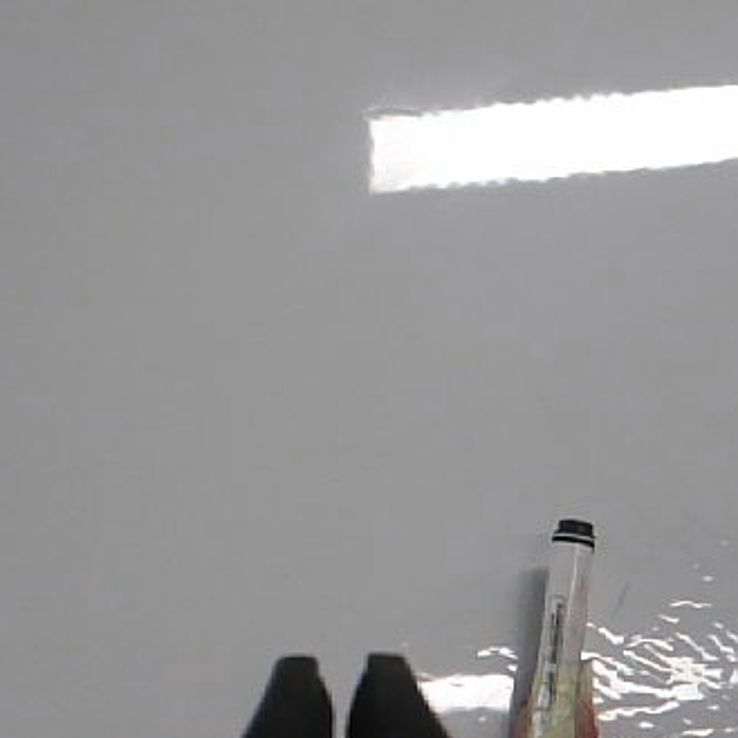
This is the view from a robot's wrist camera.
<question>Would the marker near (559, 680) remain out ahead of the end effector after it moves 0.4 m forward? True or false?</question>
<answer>False.</answer>
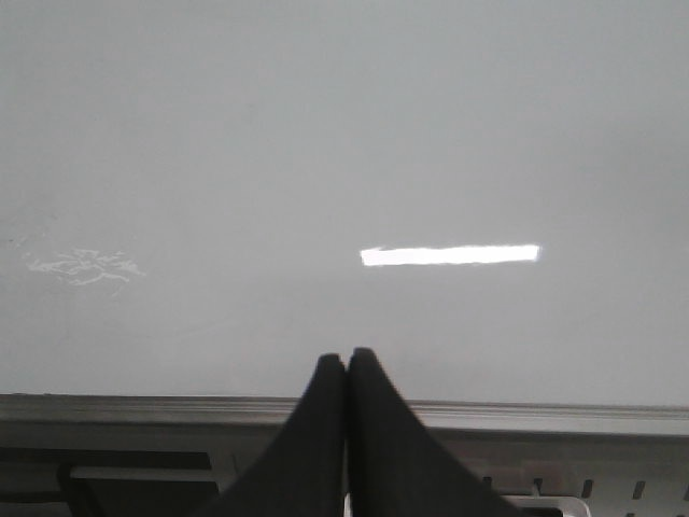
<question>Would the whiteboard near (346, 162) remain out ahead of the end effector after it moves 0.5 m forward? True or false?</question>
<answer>False.</answer>
